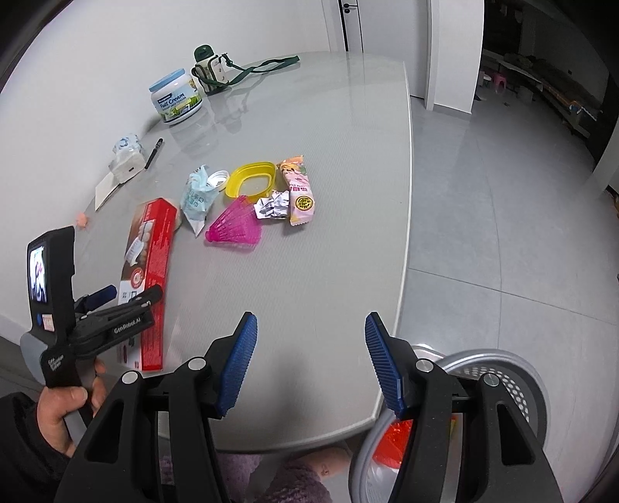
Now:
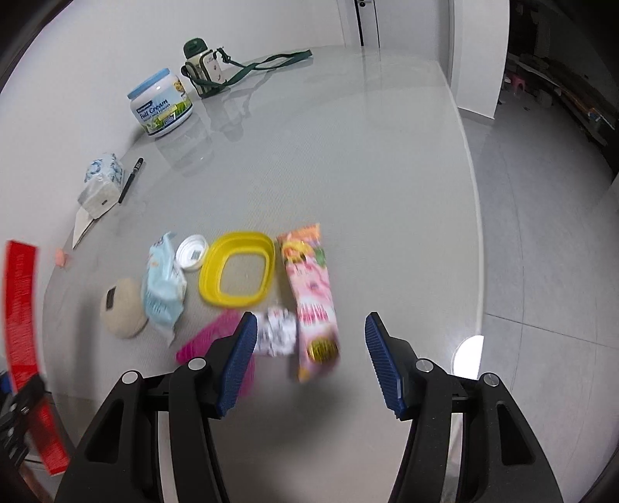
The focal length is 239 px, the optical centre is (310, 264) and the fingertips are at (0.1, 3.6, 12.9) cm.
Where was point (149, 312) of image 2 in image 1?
[188, 207]
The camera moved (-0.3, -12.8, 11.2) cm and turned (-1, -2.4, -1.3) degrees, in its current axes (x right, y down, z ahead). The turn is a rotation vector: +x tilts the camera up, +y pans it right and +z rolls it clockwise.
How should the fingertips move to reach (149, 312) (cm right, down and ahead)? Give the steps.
In image 1: (188, 207)
Lens distortion: too large to triangulate
Depth ~ 17.9 cm
Right of the camera ~ -14.8 cm
Down from the camera ~ 4.4 cm
From the fingertips = (right, down, depth) - fingertips = (-14.8, 4.4, 17.9) - (0.1, 3.6, 12.9) = (-14.9, 0.8, 5.0) cm
Is that point where the fingertips would close? no
